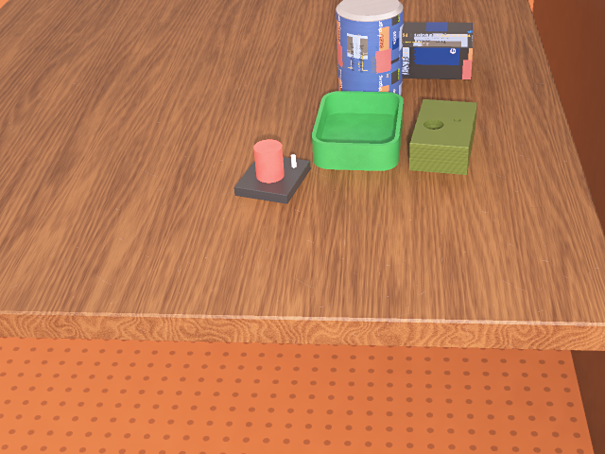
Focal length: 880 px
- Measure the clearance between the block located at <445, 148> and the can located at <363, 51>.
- 2 inches
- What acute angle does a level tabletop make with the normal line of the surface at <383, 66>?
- 0 deg
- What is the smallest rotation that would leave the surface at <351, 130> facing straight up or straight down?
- 0 deg
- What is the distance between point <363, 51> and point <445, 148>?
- 7 inches
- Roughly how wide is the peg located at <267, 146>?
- 1 inch
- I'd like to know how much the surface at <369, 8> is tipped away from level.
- 0 deg
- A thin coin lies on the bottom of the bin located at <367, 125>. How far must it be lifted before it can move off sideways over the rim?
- 1 inch
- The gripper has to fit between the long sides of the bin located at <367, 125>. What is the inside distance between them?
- 3 inches
